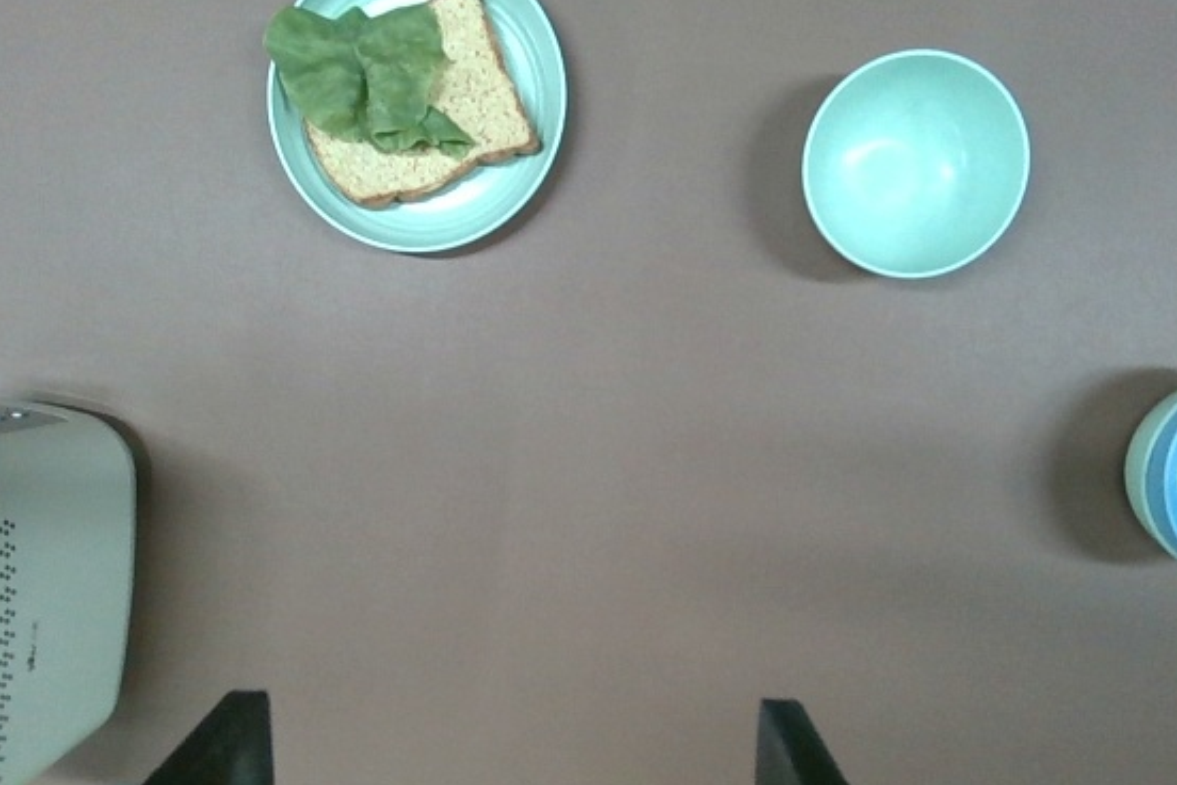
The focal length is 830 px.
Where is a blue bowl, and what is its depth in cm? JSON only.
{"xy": [917, 143], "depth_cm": 53.3}
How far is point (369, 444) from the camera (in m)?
0.60
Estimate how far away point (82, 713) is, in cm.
56.4
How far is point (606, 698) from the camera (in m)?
0.61
